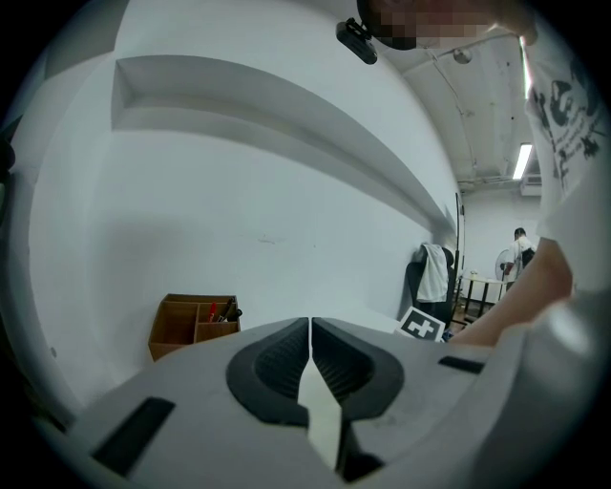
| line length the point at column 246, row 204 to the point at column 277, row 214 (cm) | 9.7 |
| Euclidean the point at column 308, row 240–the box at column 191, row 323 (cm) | 42.5 |
